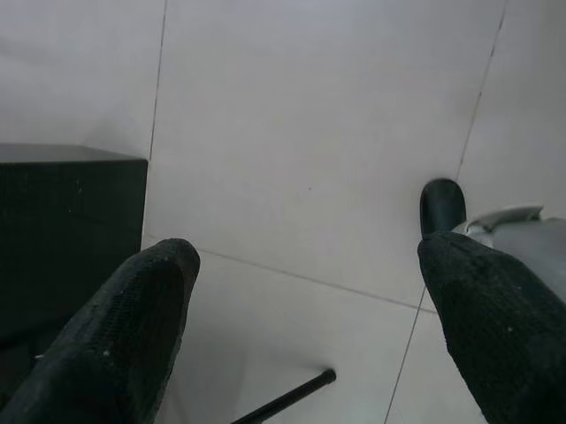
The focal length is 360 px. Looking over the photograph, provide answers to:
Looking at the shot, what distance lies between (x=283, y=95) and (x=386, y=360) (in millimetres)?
520

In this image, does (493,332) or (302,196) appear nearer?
(493,332)

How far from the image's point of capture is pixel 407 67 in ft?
1.89

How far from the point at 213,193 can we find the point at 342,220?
25.6cm

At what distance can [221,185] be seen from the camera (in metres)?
0.69

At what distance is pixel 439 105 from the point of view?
576 mm

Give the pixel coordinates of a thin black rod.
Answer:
[288,399]

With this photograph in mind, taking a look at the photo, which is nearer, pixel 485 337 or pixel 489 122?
pixel 485 337

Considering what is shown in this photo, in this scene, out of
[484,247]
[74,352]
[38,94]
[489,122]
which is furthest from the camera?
[38,94]

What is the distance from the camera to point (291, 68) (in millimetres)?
621

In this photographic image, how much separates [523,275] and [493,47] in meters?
0.61

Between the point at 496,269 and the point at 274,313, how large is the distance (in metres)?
0.67

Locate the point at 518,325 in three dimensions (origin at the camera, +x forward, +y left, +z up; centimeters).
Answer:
(6.1, -3.9, -1.9)

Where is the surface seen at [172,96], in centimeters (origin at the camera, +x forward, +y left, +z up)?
(69.7, 22.5, 22.8)

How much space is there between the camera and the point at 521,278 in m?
0.07

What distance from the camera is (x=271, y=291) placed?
705 mm

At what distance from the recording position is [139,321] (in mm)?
66

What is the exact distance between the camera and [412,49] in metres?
0.57
